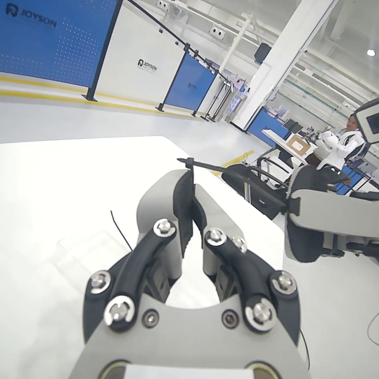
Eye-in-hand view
The spot at (343, 10) sits 336 cm from the camera.
The estimated depth of the spot at (72, 17) from the camera is 157 cm.
Between the spot at (326, 66) and the spot at (147, 119), the greater distance from the camera belongs to the spot at (326, 66).
